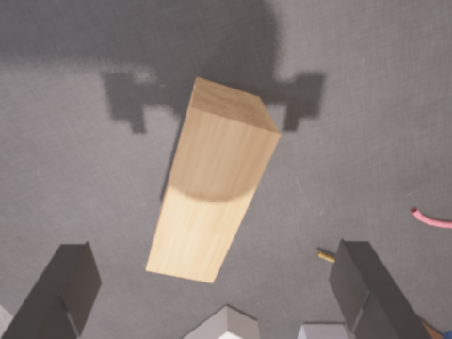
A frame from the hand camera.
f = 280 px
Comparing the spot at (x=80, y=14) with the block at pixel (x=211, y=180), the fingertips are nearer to the block at pixel (x=211, y=180).
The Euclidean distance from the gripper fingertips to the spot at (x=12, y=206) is 21 centimetres.
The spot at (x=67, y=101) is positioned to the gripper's left.
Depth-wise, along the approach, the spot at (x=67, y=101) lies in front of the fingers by 11 centimetres.
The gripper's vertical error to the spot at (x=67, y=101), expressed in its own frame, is 3 centimetres up.
